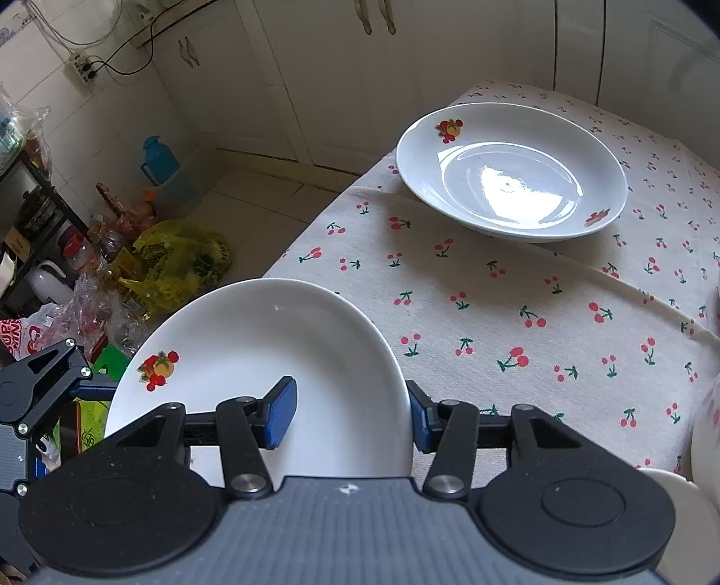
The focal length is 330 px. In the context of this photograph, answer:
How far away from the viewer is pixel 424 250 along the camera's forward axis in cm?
21.2

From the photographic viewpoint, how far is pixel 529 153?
0.241 meters

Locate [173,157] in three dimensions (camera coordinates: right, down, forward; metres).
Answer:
(-0.764, -0.660, 1.208)

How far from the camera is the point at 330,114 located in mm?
838

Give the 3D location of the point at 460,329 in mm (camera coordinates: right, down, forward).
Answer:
(61, 11, 177)

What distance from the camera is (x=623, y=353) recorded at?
0.140 metres

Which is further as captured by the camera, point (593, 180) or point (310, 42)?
point (310, 42)

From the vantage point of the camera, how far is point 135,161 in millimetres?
1191

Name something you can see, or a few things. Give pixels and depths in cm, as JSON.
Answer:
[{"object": "yellow bag", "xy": [180, 260], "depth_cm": 93.1}, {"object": "cherry-print cloth", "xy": [517, 315], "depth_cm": 17.2}, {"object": "blue thermos", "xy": [156, 158], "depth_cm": 114.6}]

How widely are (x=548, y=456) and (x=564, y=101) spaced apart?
423 millimetres

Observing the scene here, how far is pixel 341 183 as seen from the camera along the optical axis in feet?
3.510

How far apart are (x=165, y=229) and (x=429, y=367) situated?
1042mm

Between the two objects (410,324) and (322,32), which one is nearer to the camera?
(410,324)

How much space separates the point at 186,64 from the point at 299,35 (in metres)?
0.641

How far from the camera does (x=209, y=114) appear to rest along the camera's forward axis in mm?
1158

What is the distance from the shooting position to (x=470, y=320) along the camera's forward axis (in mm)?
178

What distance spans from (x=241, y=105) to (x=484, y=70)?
2.880ft

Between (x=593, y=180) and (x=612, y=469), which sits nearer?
(x=612, y=469)
